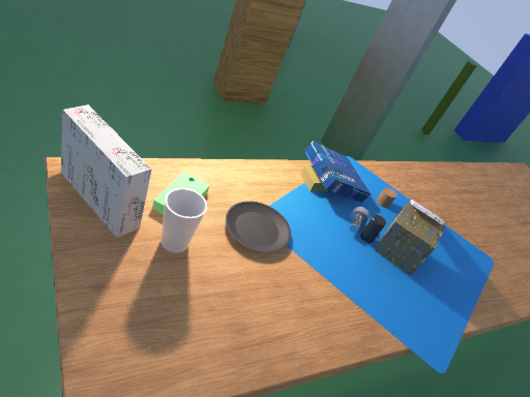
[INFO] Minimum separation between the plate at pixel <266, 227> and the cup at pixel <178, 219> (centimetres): 7.6 cm
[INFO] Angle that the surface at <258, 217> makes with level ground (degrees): 1 degree
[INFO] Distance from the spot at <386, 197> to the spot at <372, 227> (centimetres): 15.4 cm
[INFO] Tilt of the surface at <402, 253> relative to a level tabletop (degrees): 90 degrees
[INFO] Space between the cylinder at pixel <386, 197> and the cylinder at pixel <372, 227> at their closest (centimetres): 12.3 cm
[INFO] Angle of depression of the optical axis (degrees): 39 degrees
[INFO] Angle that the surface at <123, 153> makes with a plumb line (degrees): 90 degrees
